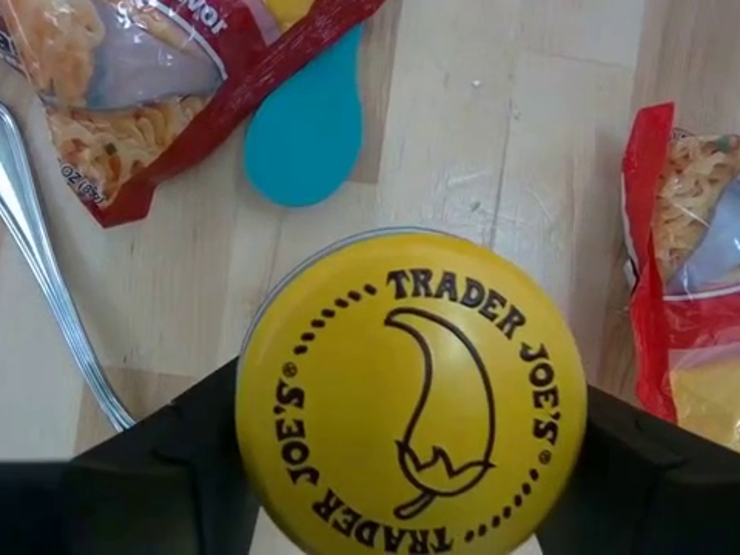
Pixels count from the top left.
Scanning the image like a line of Arabic text, which would you come to first, the yellow lid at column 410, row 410 or the ramen packet at column 150, row 70? Return JSON.
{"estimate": "the yellow lid"}
Picture a shutter sliding down over the image from the top. Which gets covered first: the ramen packet at column 150, row 70 or the yellow lid? Return JSON.
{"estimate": "the ramen packet"}
To blur out the ramen packet at column 150, row 70 for privacy, which half of the image should I blur, left or right? Return JSON.
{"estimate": "left"}
Consider two claims. First: the ramen packet at column 150, row 70 is farther from the lens than the yellow lid. Second: the yellow lid is farther from the lens than the ramen packet at column 150, row 70. Which one is correct, the second claim or the first claim? Return JSON.
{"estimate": "the first claim"}
Measuring in pixels up from the bottom edge of the photo, is the ramen packet at column 150, row 70 at a greater height than the yellow lid? Return JSON.
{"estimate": "yes"}
